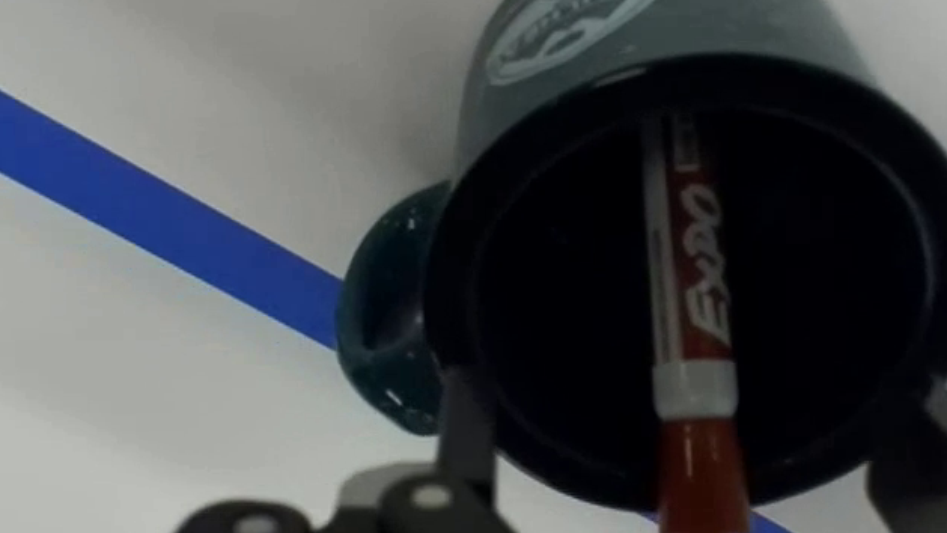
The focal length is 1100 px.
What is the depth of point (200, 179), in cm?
29.7
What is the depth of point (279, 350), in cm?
33.1
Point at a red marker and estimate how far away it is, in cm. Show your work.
Pixel: (696, 392)
Edges: (653, 338), (730, 334)
Apparent span = √((730 − 653)² + (338 − 334)²) = 77 px
Physical span ≈ 1.5 cm
Depth = focal length × physical span / apparent span = 1100 × 1.5 / 77 = 21.4 cm
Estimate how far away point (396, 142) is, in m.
0.29
